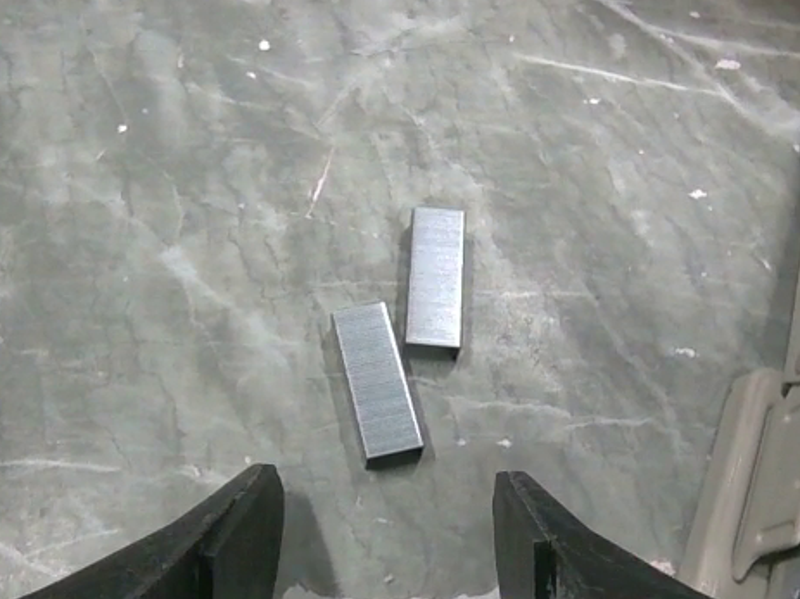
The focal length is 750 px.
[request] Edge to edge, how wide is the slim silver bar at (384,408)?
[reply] 1.2 cm.
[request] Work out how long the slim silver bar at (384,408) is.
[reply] 3.3 cm.
